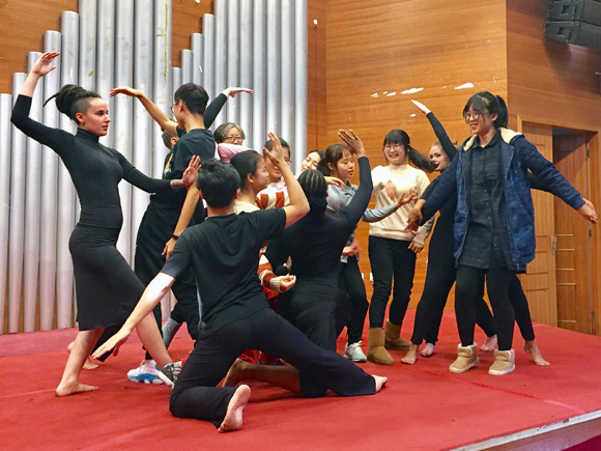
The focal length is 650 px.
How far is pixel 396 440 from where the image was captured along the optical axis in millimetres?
2097

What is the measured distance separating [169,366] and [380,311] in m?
1.22

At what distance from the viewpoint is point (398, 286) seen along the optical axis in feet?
12.3

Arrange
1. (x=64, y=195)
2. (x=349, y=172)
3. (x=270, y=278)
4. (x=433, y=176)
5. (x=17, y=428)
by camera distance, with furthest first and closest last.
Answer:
(x=433, y=176) → (x=64, y=195) → (x=349, y=172) → (x=270, y=278) → (x=17, y=428)

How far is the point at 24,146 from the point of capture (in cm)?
466

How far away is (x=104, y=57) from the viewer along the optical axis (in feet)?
16.3

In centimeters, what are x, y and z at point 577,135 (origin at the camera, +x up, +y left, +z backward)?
(88, -269, -635)

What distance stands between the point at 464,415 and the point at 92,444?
1.31m

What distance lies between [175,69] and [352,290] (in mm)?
2814

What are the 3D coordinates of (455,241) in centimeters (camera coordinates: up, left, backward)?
(-8, -79, -334)

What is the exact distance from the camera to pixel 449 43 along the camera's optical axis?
5711 mm

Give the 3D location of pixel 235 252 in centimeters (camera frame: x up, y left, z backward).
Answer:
(-10, 23, -237)

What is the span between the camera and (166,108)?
5.23 m

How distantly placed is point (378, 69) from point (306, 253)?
3.73 metres

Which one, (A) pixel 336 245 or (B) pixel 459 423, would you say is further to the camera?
(A) pixel 336 245

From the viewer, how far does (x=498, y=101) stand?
330cm

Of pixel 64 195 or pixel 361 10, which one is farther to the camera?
pixel 361 10

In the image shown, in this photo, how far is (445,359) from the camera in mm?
3558

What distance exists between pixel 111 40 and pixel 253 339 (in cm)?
346

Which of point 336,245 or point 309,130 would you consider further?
point 309,130

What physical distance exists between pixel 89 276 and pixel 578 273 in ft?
16.6

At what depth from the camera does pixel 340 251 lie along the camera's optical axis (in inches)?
113

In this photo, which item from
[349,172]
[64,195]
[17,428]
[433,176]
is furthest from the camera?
[433,176]
